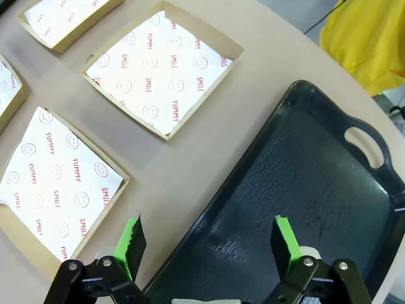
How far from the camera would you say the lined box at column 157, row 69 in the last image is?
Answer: 0.268 metres.
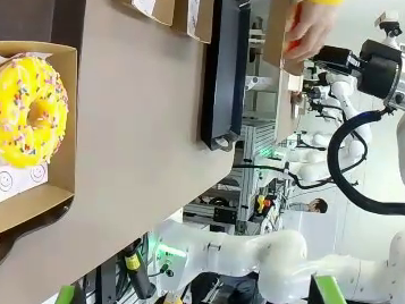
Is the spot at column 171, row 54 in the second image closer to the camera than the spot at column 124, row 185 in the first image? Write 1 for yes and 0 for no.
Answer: 0
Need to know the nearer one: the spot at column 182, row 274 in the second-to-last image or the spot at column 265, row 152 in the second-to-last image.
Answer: The spot at column 182, row 274 in the second-to-last image.
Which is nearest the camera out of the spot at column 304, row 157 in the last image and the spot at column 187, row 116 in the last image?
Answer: The spot at column 187, row 116 in the last image.
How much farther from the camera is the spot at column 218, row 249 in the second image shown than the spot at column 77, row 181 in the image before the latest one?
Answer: 0.812 metres.
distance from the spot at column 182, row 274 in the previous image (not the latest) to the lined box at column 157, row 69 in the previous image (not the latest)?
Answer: 0.235 metres.
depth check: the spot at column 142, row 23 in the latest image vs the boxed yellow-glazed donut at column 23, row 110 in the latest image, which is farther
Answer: The spot at column 142, row 23 in the latest image.
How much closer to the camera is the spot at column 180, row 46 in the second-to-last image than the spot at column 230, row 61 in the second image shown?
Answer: 0.736 metres.
